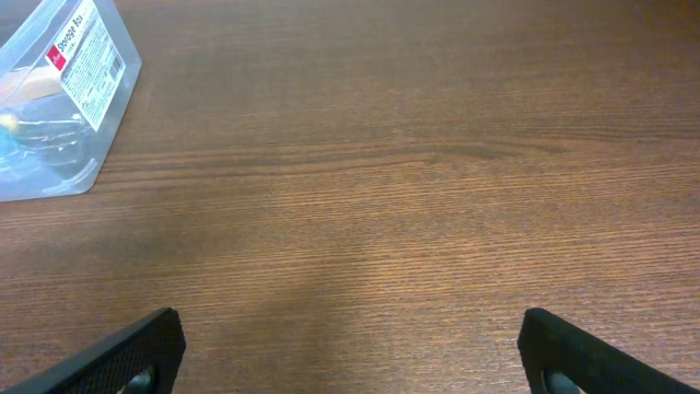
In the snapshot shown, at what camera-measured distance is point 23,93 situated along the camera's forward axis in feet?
0.63

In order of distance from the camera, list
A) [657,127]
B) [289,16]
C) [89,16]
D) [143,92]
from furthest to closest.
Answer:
[289,16]
[143,92]
[657,127]
[89,16]

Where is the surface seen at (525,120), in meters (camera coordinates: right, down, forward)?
(0.143, -0.060, 0.283)

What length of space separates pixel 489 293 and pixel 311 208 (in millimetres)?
122

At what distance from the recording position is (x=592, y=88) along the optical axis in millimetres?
303

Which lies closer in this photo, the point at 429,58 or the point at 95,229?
the point at 95,229

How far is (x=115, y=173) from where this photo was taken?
26.5 cm

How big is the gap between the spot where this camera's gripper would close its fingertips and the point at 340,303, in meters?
0.11

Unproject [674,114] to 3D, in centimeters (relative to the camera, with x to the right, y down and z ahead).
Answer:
(26.2, -6.5, 28.1)

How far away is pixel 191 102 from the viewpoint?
30.9 cm

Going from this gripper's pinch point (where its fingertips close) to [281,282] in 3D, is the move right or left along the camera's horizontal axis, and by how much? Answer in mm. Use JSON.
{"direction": "left", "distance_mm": 39}

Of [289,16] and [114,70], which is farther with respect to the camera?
[289,16]

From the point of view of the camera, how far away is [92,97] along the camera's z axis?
248 millimetres

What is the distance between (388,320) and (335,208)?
8.1 centimetres

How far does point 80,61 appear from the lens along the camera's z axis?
23.5 centimetres

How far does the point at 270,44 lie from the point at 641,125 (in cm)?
33.4

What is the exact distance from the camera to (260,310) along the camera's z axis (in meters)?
0.20

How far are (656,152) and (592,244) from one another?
0.11 metres

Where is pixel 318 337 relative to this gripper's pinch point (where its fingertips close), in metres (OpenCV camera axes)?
(-0.015, 0.042, 0.097)

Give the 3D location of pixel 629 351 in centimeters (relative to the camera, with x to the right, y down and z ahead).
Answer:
(14.7, 8.1, 18.2)

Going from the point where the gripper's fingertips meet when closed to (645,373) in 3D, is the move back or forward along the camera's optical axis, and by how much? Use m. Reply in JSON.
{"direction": "back", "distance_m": 0.035}

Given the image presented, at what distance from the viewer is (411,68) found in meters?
0.33

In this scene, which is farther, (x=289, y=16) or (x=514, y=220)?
(x=289, y=16)

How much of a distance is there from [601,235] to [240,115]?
0.910 ft

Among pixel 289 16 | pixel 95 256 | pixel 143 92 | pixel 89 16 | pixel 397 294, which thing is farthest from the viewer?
pixel 289 16

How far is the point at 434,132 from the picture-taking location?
27.8 centimetres

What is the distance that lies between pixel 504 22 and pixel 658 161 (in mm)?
202
